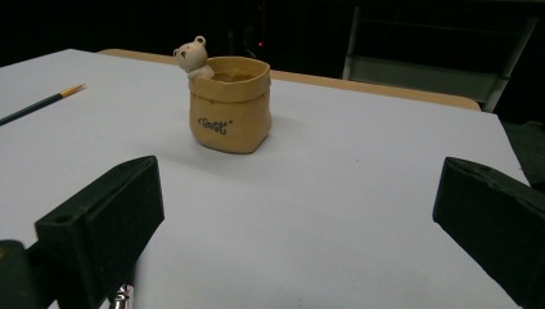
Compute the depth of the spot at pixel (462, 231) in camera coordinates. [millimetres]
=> Approximately 79 millimetres.
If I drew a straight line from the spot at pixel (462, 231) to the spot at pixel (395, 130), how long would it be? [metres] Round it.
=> I'd say 0.27 metres.
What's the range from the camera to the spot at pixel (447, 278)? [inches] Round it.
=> That's 7 inches.
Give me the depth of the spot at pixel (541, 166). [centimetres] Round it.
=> It's 139 centimetres away.
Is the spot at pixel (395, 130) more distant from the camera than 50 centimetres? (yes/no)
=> No.
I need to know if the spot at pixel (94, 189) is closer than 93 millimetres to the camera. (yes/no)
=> Yes.
